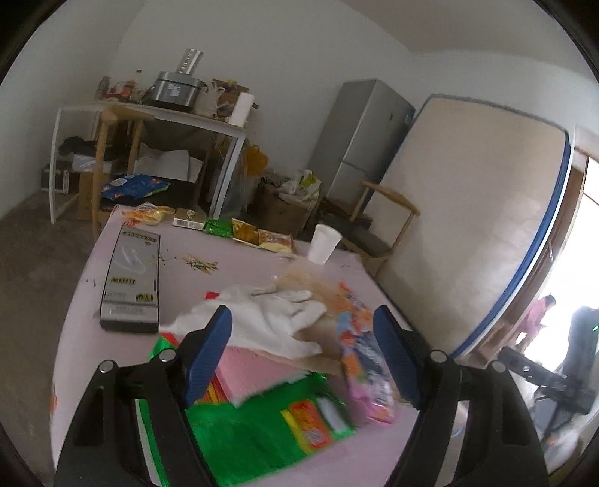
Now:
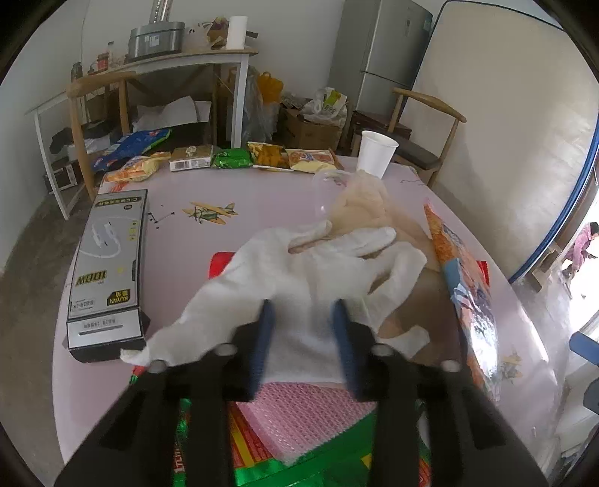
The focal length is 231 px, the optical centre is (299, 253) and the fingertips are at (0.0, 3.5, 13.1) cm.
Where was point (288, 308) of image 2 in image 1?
[248, 317]
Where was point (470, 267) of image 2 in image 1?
[365, 320]
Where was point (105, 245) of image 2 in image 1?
[133, 263]
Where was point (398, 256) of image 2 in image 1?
[309, 304]
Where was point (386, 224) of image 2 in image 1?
[307, 289]
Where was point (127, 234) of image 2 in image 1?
[149, 262]
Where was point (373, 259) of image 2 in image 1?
[296, 302]
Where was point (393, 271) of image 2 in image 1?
[305, 310]
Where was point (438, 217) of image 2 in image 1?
[348, 290]
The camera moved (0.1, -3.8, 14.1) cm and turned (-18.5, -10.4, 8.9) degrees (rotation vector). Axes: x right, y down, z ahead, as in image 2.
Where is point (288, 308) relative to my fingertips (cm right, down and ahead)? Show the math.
In image 1: (248, 317)
Lens distortion: small
Corrected for the turn = (248, 317) rotated by (18.5, 10.4, -8.9) degrees = (296, 244)
Parallax in y = 244 - 308 = -64 px
Pixels from centre = 244 - 253 = -9 px
Depth = (focal length * move down - pixels from centre * move ahead) / parallax = (231 * (-3.8) - (-9) * 14.1) / (-64) = (-877.8 - (-126.9)) / (-64) = -750.9 / (-64) = 11.7 cm
Right of the camera = (x - centre x) * depth / focal length = (288 - 299) * 11.7 / 231 = -0.6 cm
Down from the camera = (y - centre y) * depth / focal length = (308 - 253) * 11.7 / 231 = 2.8 cm
Offset = (right, down, depth) - fingertips = (-0.6, 2.8, 11.7) - (0.0, 3.5, 13.1) = (-0.6, -0.7, -1.4) cm
Is that point where the fingertips would close? yes
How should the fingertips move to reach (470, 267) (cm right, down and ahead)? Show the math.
In image 1: (365, 320)
Lens distortion: too large to triangulate
Estimated depth ≈ 17.1 cm
Right of the camera ≈ 15.9 cm
Down from the camera ≈ 1.3 cm
Offset = (right, down, depth) - fingertips = (15.9, 1.3, 17.1) - (0.0, 3.5, 13.1) = (15.9, -2.2, 4.0) cm
Is that point where the fingertips would close? no
